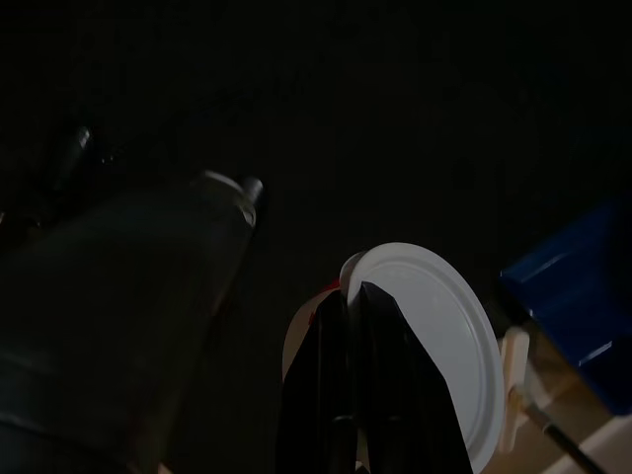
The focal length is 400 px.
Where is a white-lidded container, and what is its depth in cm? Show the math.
Pixel: (439, 347)
Edge pixels: (373, 249), (501, 419)
Size in the image = √((501 - 373)² + (419 - 249)²) = 213 px
Real size ≈ 6.6 cm
Distance = focal length × real size / size in the image = 400 × 6.6 / 213 = 12.4 cm
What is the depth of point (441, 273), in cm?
13.7
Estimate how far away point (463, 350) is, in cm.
13.4
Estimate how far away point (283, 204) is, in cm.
67.9
